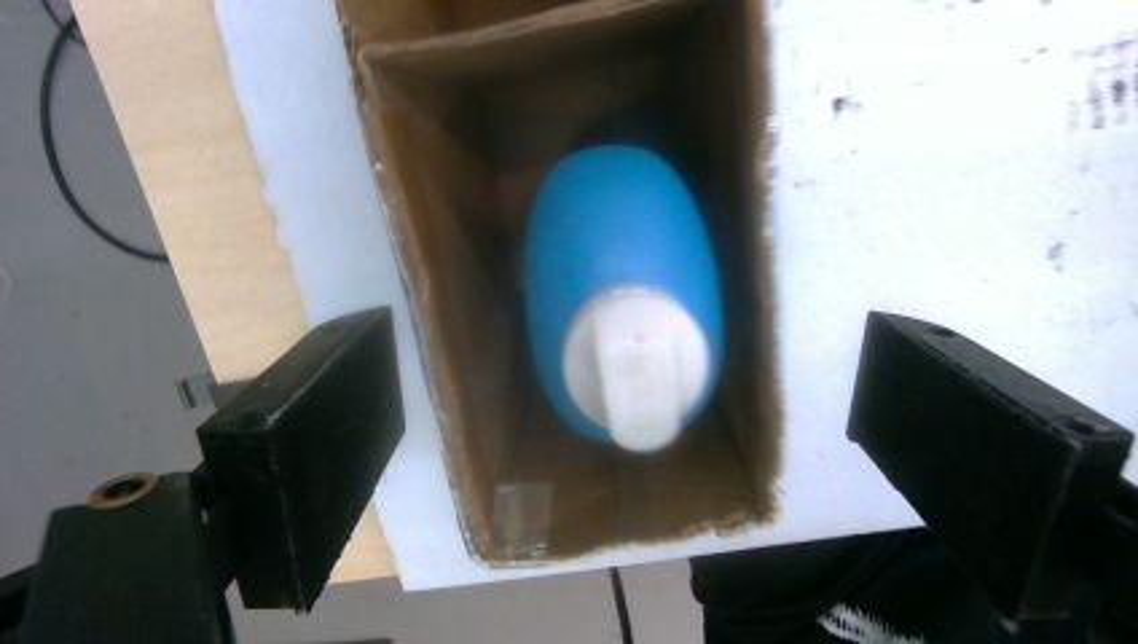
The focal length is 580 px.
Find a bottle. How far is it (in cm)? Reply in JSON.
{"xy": [624, 301], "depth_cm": 13.0}
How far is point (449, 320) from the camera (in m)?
0.178
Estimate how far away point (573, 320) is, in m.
0.139
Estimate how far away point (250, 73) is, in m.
0.306
